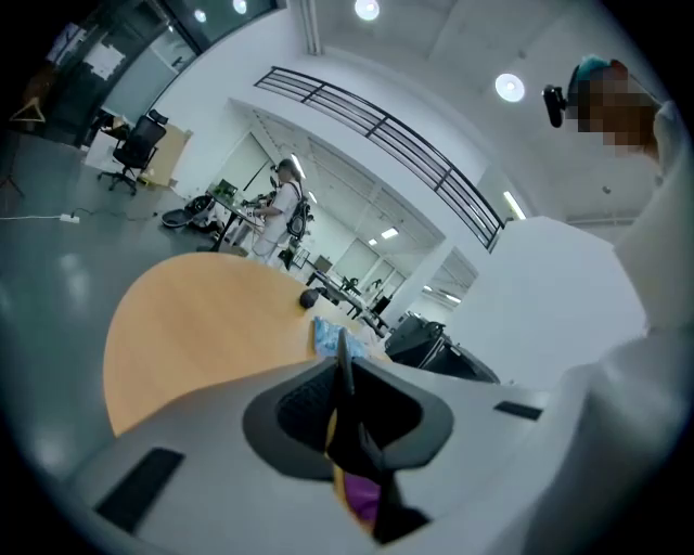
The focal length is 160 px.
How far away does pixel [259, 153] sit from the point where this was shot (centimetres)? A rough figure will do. Maybe 412 cm.
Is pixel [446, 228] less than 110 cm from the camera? No.
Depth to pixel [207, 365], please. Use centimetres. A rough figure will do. 20 cm.
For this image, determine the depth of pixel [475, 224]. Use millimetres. Looks like 2487 mm.
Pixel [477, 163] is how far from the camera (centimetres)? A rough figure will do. Roughly 242 cm.
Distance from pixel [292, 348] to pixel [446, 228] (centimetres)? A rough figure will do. roughly 282 cm
